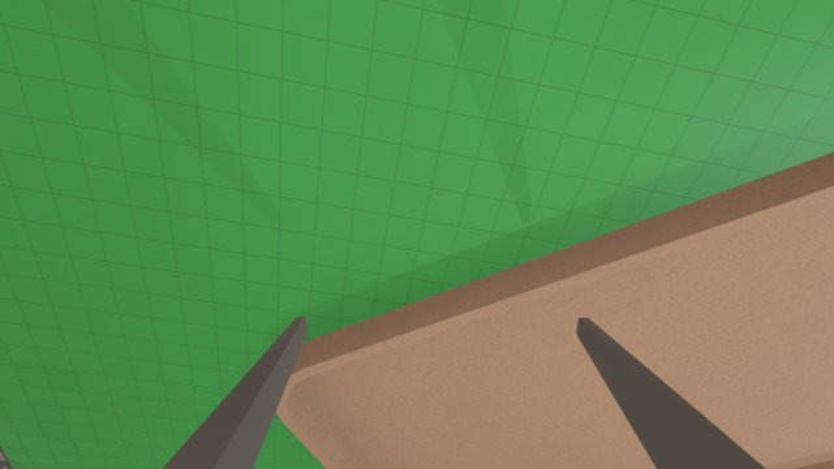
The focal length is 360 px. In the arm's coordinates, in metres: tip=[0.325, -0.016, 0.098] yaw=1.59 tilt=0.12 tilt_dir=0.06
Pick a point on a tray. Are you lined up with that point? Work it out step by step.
Tray: pixel (538, 378)
Going straight down, the gripper lands at: (436, 272)
Gap right in the picture ≈ 0.051 m
Gap up in the picture ≈ -0.060 m
Picture right, in the arm's axes = (cos(yaw), sin(yaw)) = (cos(1.59), sin(1.59)) = (-0.019, 1.000)
Picture up, in the arm's axes = (-sin(yaw), cos(yaw)) = (-1.000, -0.019)
Move = gap right × picture right + gap up × picture up = 0.051 × (-0.019, 1.000) + (-0.060) × (-1.000, -0.019) = (0.059, 0.052) m
New position = tip + move = (0.325, -0.016) + (0.059, 0.052) = (0.384, 0.036) m
Distance to move = √(0.059² + 0.052²) = 0.079 m
Lined up (within 0.02 m)? 0.079 ≥ 0.02, so no
